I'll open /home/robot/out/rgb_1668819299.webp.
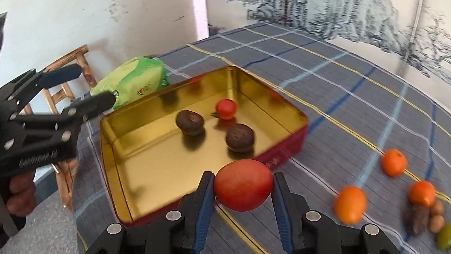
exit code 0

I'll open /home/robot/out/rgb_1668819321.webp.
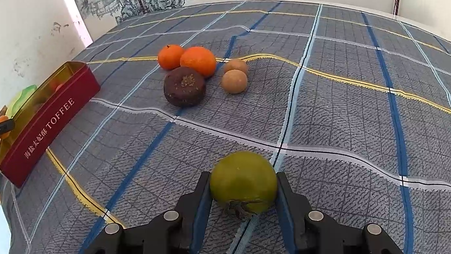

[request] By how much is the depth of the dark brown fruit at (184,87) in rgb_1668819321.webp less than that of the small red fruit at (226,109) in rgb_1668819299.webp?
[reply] 105 mm
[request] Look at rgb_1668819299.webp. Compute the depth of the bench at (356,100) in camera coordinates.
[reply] ~350 mm
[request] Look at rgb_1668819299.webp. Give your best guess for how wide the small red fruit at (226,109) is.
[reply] ~30 mm
